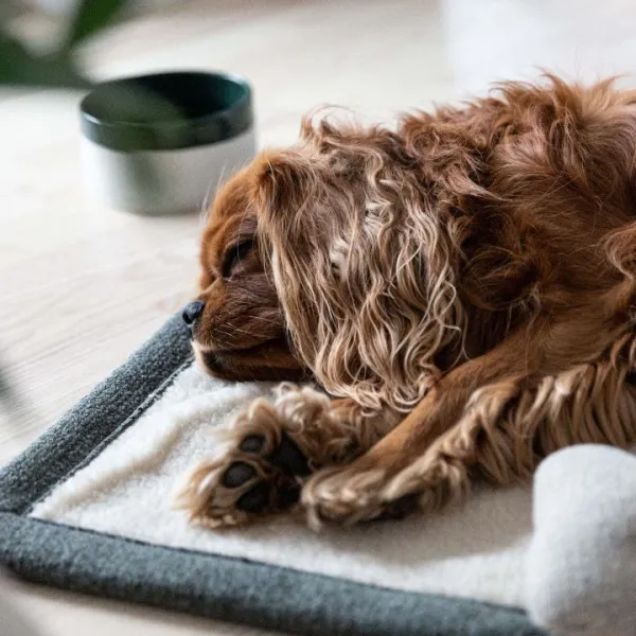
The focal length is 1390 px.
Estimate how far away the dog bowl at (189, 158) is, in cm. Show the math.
Opposite edges: (82, 142), (256, 142)
Actual size: about 14.9 cm
Apparent size = 256 - 82 = 174 px
Distance from the camera = focal length * actual size / apparent size = 1390 * 14.9 / 174 = 119.0 cm
